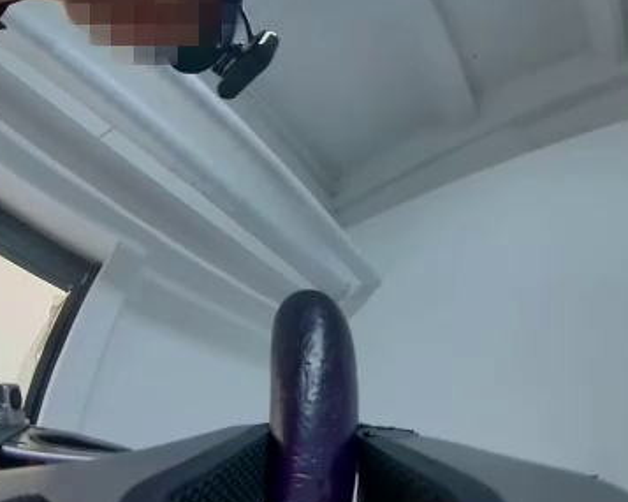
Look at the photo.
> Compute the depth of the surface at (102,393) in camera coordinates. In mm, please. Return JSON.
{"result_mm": 631}
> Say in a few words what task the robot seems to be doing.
gripping a dark purple object
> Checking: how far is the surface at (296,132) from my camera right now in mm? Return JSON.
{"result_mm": 2303}
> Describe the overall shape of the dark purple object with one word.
elongated
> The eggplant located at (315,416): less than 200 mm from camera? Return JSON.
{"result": true}
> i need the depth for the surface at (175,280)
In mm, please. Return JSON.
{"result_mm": 1048}
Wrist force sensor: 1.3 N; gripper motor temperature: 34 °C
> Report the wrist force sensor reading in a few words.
1.3 N
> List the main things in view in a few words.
gripper, dark purple object, window, walls, ceiling
